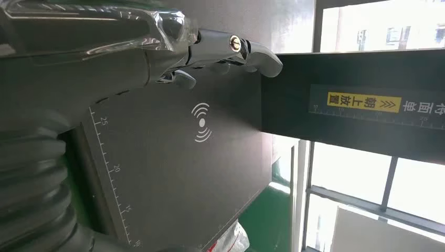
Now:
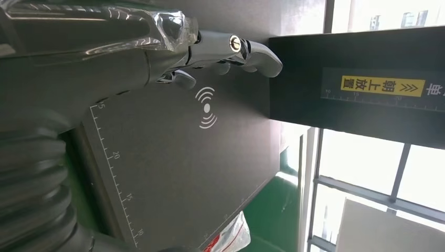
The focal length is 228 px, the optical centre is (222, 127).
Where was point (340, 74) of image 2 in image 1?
[326, 91]
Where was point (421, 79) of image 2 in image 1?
[398, 96]
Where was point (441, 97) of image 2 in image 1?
[416, 113]
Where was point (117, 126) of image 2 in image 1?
[118, 141]
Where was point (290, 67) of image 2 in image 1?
[281, 83]
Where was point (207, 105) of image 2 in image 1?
[202, 120]
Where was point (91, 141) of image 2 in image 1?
[93, 155]
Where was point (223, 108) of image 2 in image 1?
[218, 122]
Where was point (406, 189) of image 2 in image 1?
[396, 198]
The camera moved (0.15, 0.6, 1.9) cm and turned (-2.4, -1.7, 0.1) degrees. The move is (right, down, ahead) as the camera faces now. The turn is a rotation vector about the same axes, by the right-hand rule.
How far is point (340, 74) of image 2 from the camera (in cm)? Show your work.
In image 1: (326, 91)
Lens distortion: small
Without the rotation = (326, 91) rotated by (2.4, 1.7, -0.1) degrees = (335, 80)
Disparity in y = 80 - 74 = 6 px, too small to triangulate
Depth ≈ 36.9 cm
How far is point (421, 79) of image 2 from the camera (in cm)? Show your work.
In image 1: (398, 96)
Lens distortion: small
Without the rotation = (398, 96) rotated by (2.4, 1.7, -0.1) degrees = (410, 85)
Disparity in x = 410 - 421 = -11 px
Pixels from centre = 410 - 222 = 188 px
Depth = (focal length * move right - pixels from centre * move ahead) / disparity = (228 * 0.15 - 188 * 1.9) / (-11) = (34.2 - 357.2) / (-11) = -323 / (-11) = 29.4 cm
